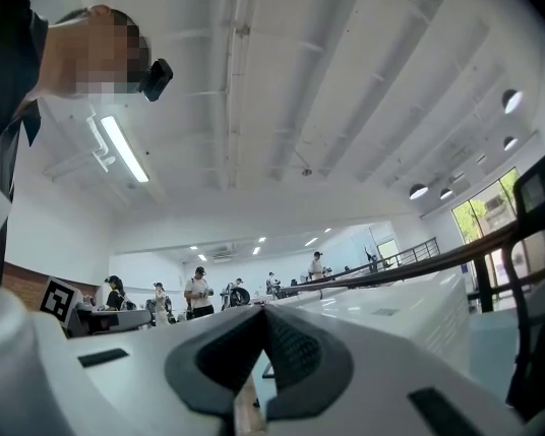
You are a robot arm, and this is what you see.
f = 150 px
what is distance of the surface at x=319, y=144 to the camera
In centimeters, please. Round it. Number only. 321
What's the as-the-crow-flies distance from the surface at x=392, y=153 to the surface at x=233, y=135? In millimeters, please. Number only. 4137
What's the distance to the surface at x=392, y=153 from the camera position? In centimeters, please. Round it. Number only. 350
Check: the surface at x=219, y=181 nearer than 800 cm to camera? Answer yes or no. Yes
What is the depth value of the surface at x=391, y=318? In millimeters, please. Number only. 168
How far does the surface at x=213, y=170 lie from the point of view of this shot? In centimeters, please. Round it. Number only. 291
